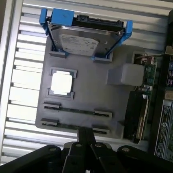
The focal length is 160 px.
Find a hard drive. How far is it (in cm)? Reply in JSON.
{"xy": [83, 41], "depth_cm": 25.1}
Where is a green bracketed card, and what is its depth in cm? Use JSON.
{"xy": [137, 115], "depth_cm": 28.4}
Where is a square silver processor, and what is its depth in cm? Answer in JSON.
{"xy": [61, 82], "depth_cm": 33.8}
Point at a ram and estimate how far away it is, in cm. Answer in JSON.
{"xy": [77, 112], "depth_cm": 35.0}
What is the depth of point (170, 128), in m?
0.332
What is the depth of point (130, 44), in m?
0.357
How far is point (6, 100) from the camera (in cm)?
36.1
